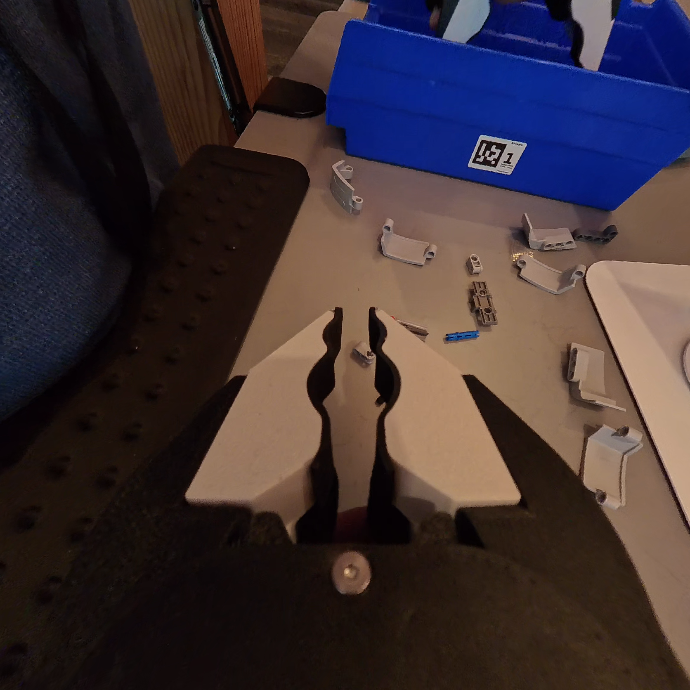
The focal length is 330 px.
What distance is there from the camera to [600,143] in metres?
0.261

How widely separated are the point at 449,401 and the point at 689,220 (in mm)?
412

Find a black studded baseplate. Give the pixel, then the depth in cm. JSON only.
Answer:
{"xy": [199, 289], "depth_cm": 21.2}

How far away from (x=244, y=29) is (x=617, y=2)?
0.513m

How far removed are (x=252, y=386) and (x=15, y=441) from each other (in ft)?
0.510

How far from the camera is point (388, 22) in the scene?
1.227 feet

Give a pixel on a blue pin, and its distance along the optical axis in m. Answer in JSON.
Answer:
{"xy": [461, 336], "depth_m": 0.230}

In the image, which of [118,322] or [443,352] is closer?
[118,322]

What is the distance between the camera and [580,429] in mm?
208

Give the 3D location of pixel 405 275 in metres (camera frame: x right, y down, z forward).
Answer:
(0.047, -0.055, 0.258)

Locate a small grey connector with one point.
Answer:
[363,353]

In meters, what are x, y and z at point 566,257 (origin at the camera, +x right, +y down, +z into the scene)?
(0.191, -0.076, 0.280)

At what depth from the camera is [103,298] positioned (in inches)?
7.30

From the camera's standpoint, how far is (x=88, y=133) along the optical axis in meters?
0.173

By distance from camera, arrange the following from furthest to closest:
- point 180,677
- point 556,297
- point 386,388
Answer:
point 556,297, point 386,388, point 180,677

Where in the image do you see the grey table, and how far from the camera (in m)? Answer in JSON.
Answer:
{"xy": [516, 396], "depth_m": 0.216}

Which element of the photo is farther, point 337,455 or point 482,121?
point 482,121

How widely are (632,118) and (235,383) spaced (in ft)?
1.103

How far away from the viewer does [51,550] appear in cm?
14.5

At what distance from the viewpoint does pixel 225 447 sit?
74 mm

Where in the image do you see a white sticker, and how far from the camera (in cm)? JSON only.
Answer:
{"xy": [497, 154], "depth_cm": 28.9}

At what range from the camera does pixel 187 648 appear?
43mm

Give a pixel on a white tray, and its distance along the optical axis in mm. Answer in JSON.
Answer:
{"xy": [645, 332], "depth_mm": 244}
